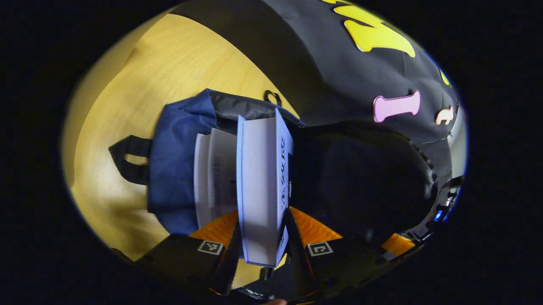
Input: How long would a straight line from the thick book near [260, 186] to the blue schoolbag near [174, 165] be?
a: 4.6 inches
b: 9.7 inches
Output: a
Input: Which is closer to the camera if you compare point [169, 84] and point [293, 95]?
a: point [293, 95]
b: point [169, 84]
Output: b
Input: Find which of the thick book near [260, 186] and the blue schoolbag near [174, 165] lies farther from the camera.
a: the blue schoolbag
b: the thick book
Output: a
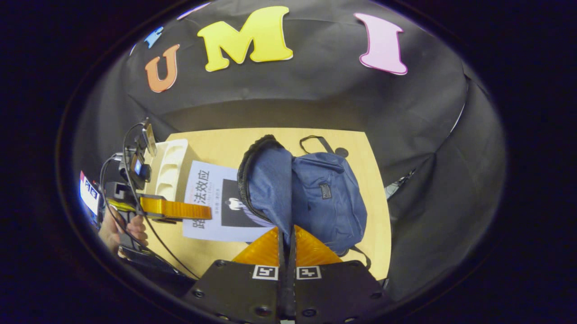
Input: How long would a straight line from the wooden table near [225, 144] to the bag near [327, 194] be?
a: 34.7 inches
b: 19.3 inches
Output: b
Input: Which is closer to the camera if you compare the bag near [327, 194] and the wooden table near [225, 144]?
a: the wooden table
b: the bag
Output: b
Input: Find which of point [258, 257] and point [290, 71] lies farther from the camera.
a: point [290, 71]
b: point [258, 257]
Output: a
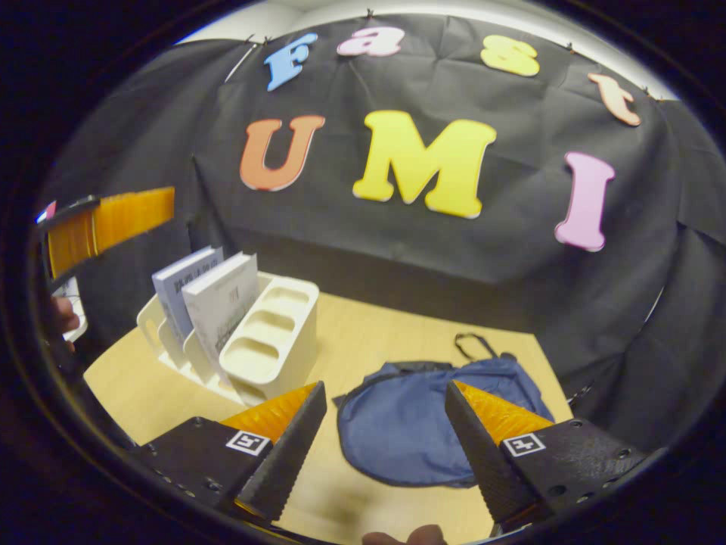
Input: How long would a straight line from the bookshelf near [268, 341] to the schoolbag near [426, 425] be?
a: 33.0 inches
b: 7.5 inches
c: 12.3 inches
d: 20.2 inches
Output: c
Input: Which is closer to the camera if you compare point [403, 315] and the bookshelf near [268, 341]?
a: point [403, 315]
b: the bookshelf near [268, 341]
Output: b
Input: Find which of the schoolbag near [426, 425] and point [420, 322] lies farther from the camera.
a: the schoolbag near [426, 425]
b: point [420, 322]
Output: b
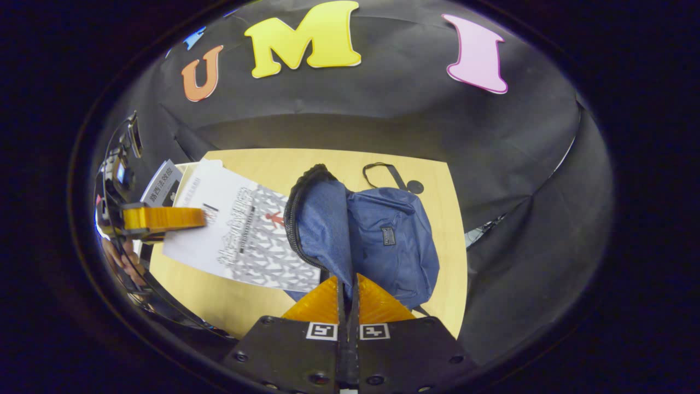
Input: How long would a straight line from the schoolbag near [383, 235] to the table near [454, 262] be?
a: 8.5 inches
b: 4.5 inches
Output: a
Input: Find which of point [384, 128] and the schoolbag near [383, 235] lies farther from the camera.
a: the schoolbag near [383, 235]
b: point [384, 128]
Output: b
